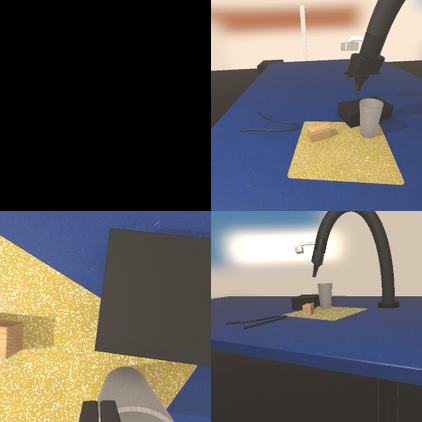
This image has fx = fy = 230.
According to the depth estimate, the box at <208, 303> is 7.5 inches from the camera.
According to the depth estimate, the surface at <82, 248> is 9.6 inches from the camera.
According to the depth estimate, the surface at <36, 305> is 9.8 inches from the camera.
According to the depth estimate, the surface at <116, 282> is 7.6 inches from the camera.
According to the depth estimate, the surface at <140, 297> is 7.6 inches from the camera.
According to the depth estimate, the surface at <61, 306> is 9.8 inches from the camera.
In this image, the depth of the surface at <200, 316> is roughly 7.6 inches.
